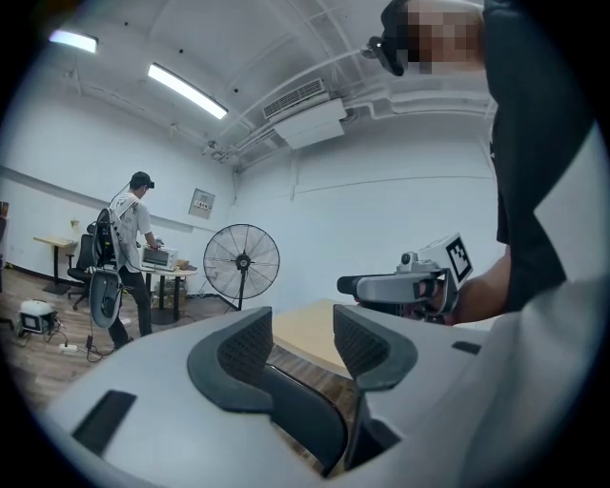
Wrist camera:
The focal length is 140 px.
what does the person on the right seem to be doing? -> They seem to be holding or operating a handheld gripper device with a black and white marker on it.
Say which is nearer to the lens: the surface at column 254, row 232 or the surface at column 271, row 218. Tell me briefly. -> The nearer one is the surface at column 254, row 232.
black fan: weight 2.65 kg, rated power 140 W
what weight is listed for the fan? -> The fan's listed weight is 2.65 kg.
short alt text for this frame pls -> Fisheye gripper view of two people in a workroom
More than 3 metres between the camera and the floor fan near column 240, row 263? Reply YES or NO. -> NO
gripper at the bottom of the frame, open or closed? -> It's open, with a clear gap between the two jaws.
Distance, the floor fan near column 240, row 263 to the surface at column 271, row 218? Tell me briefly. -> 1.20 metres or so.
